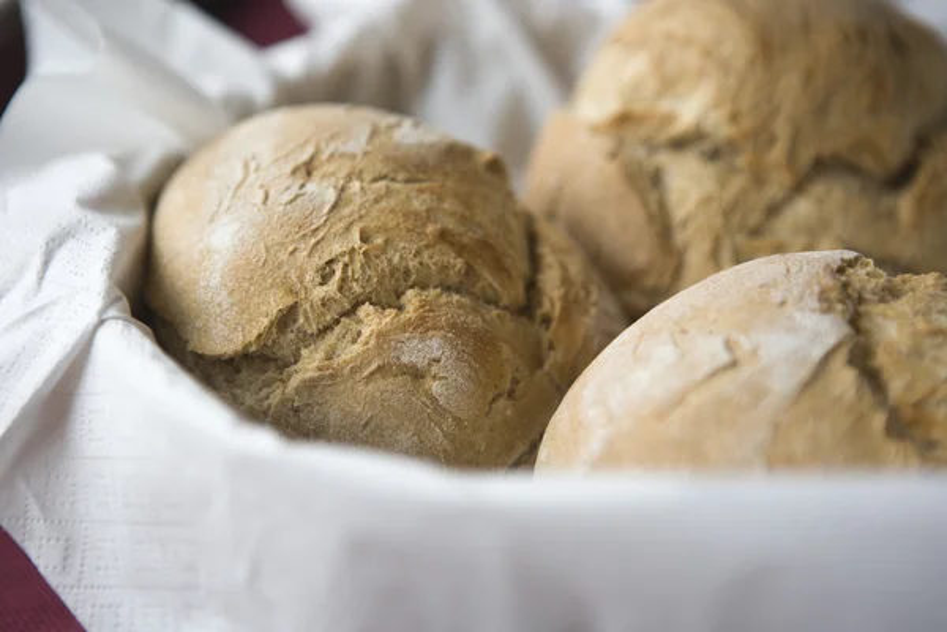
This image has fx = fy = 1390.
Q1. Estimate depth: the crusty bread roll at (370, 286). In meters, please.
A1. approximately 0.285 m

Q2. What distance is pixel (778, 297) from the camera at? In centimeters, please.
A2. approximately 25.4 cm

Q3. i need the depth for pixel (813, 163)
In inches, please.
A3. approximately 13.1 in

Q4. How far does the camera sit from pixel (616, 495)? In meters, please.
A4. approximately 0.215 m

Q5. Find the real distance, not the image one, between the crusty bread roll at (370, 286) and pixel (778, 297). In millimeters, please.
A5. approximately 83 mm

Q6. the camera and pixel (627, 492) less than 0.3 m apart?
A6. yes

